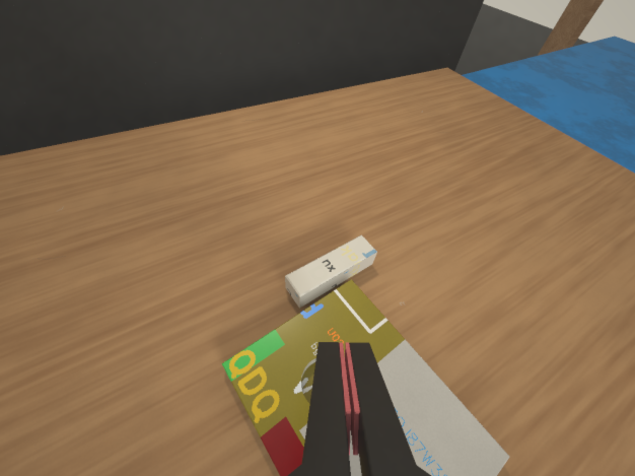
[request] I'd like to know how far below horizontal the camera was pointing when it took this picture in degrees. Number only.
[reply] 51
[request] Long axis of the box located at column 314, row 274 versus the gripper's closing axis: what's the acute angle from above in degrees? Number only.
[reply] 36
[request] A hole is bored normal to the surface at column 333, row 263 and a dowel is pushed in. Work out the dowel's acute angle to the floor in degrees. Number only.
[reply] 90
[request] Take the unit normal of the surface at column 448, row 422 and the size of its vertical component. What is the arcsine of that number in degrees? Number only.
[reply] 90
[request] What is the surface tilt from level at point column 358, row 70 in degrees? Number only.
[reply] 90
